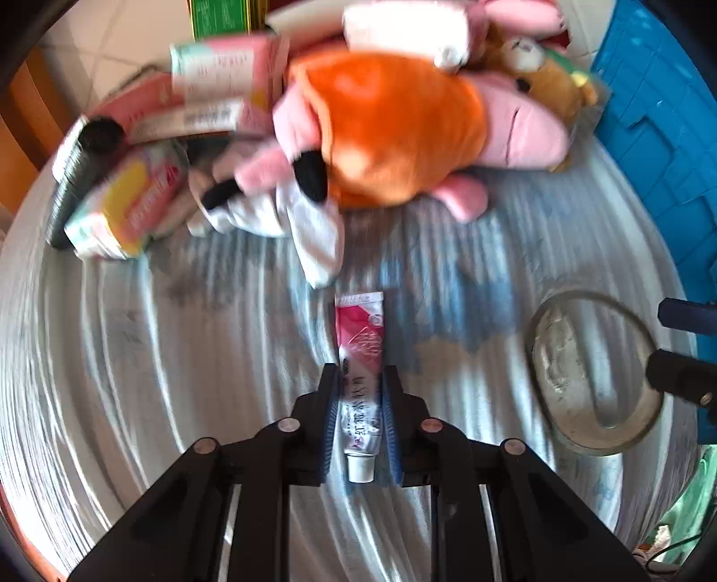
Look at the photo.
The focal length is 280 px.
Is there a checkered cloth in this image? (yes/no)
no
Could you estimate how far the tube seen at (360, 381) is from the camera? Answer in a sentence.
The depth is 11.5 cm.
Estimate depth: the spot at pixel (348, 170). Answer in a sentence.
The spot at pixel (348, 170) sits about 11.7 cm away.
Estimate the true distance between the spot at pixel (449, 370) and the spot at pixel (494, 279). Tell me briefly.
Roughly 6.1 cm in a straight line.
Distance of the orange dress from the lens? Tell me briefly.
Roughly 10.2 cm.
